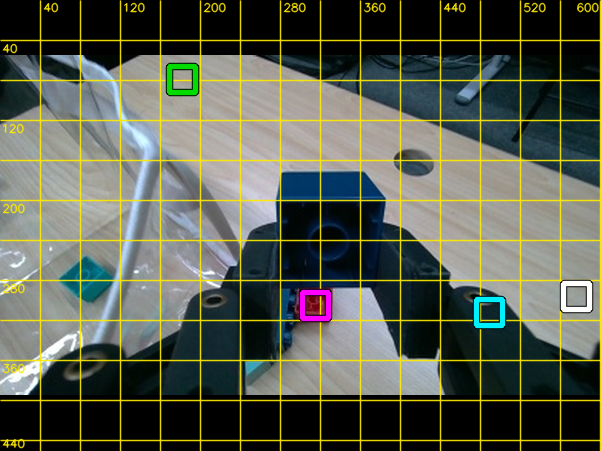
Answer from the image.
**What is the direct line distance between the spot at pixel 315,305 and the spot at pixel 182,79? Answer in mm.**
465 millimeters.

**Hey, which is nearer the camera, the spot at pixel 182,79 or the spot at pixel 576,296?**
The spot at pixel 576,296.

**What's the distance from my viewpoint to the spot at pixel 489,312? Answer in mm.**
63 millimeters.

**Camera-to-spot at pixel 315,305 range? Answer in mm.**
270 millimeters.

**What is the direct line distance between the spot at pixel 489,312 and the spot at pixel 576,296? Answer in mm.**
312 millimeters.

